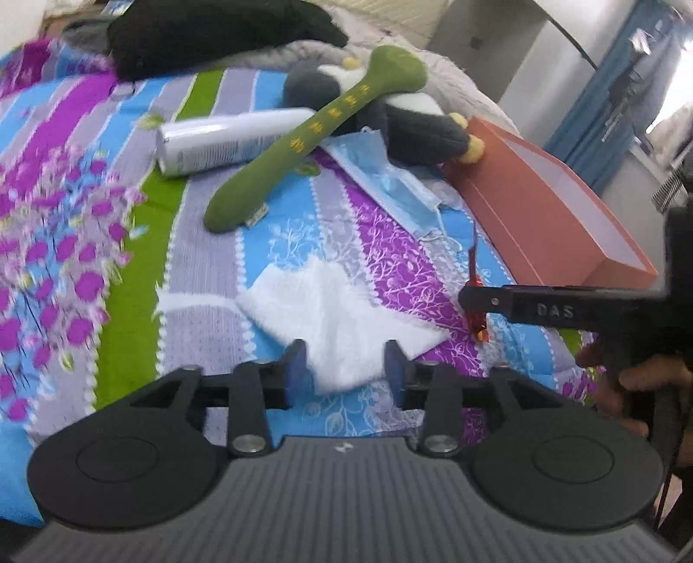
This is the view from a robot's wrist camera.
**Question:** What's farther from the viewpoint: pixel 429,37 or pixel 310,97?
**Answer:** I'd go with pixel 429,37.

**Question:** distance from camera to pixel 158,67 in inches?
**Answer:** Roughly 16.2 inches.

**Question:** How far is pixel 235,147 to pixel 158,67 in inches?
**Answer:** roughly 12.5 inches

**Question:** depth from camera for pixel 235,147
[inches]
**Answer:** Around 12.5 inches.

**Question:** Which sits in front relative to the camera, pixel 124,94 or pixel 84,383?
**Answer:** That would be pixel 84,383.

